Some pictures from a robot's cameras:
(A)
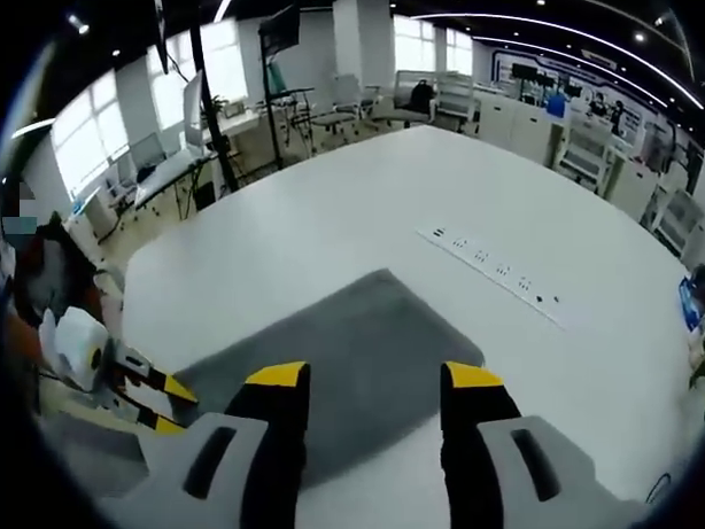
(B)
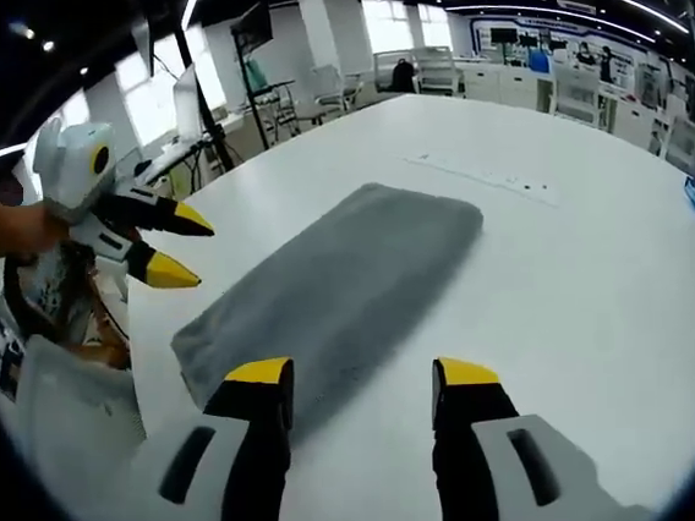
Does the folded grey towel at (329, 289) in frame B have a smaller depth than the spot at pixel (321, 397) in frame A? nope
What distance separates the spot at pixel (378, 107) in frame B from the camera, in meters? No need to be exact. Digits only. 0.87
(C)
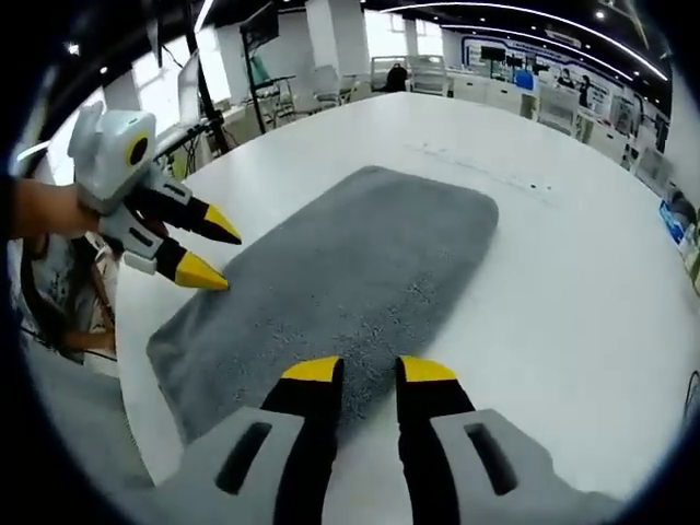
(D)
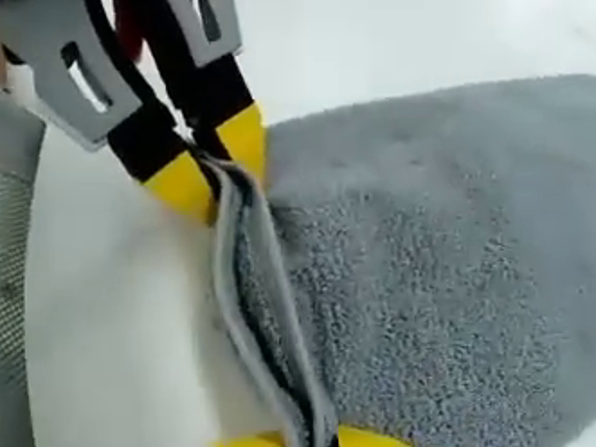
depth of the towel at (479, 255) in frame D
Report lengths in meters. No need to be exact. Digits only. 0.15
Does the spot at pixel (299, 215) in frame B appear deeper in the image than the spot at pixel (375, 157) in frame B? nope
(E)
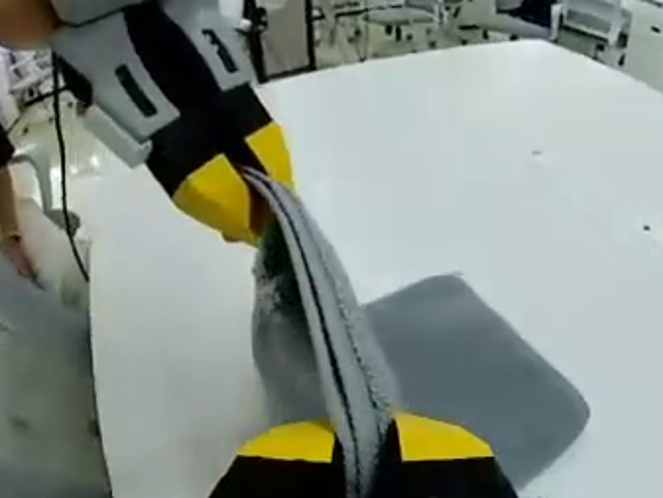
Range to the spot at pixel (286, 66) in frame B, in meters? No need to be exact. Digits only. 3.66
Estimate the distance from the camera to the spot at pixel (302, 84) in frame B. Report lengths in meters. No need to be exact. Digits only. 3.92
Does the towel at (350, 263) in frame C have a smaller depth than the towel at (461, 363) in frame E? yep
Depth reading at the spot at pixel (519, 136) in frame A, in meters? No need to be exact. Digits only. 1.72
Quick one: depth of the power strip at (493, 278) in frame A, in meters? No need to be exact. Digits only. 0.31
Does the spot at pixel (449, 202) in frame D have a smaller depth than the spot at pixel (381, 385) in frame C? nope
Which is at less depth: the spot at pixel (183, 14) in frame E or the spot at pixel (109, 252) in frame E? spot at pixel (183, 14) in frame E
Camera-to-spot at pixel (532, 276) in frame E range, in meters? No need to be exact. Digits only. 0.37
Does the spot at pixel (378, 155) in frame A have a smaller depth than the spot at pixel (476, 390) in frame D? nope
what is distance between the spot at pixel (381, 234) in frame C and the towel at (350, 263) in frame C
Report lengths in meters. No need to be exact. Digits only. 0.04
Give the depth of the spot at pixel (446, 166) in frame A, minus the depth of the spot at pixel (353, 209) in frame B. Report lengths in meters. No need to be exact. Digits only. 0.22
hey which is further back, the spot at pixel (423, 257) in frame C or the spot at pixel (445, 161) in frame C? spot at pixel (445, 161) in frame C
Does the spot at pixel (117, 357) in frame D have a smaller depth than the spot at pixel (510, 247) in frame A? yep
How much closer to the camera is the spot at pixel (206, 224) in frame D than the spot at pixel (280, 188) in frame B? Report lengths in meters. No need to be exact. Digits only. 0.33
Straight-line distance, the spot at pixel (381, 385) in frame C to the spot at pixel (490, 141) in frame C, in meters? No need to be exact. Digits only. 0.49
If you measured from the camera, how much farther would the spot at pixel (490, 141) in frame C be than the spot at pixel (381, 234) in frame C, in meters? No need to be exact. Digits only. 0.18
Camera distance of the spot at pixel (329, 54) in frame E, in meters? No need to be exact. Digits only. 3.30
